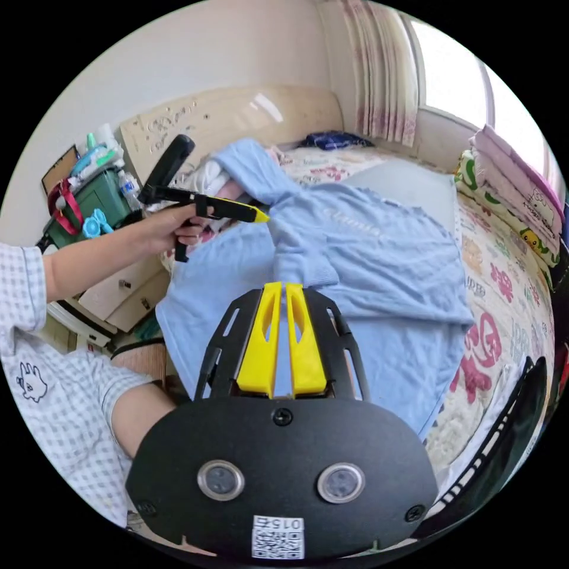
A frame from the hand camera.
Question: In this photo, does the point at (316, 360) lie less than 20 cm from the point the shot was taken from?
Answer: Yes.

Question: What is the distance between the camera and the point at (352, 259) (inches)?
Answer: 14.4 in.

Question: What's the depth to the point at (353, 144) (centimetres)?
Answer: 127.0 cm.

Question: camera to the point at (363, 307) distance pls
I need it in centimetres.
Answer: 29.7 cm.

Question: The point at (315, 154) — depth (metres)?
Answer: 1.067 m.

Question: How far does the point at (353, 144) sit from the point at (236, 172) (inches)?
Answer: 64.1 in.

